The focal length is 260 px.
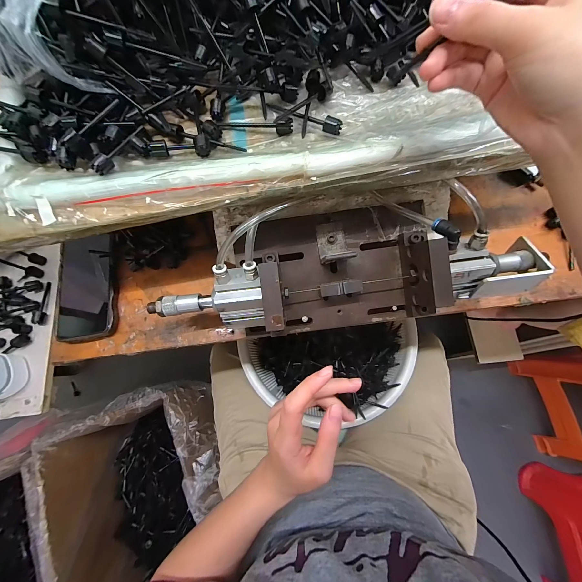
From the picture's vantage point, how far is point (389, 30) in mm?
256

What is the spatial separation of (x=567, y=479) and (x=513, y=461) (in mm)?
131

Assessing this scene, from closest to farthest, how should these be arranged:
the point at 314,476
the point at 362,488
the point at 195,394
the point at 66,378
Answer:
the point at 314,476
the point at 362,488
the point at 195,394
the point at 66,378

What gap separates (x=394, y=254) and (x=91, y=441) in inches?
31.75

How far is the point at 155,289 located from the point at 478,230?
1.349 feet

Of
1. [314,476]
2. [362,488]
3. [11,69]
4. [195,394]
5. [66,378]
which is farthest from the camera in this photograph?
[66,378]

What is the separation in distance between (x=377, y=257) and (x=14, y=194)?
15.09 inches

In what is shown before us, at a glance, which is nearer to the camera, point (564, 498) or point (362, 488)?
point (362, 488)

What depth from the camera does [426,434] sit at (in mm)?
439

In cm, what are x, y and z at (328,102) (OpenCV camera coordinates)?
(4.0, -20.4, 27.8)

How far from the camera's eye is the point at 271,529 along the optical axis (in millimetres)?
311

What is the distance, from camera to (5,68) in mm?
252

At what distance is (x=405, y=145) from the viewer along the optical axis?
24.0 centimetres

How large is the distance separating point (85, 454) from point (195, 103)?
2.590 ft

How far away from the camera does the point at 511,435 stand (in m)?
0.949

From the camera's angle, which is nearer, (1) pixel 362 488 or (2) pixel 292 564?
(2) pixel 292 564

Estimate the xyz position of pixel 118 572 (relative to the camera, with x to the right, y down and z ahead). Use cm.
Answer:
(-44.1, 71.9, 65.8)

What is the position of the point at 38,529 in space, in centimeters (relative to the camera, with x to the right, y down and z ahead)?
(-51.0, 48.2, 51.9)

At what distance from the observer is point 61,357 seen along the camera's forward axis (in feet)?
1.166

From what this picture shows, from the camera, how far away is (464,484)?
403mm

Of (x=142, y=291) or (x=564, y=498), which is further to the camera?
(x=564, y=498)

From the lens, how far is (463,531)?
0.365 meters

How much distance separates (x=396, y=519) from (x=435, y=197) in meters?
0.402
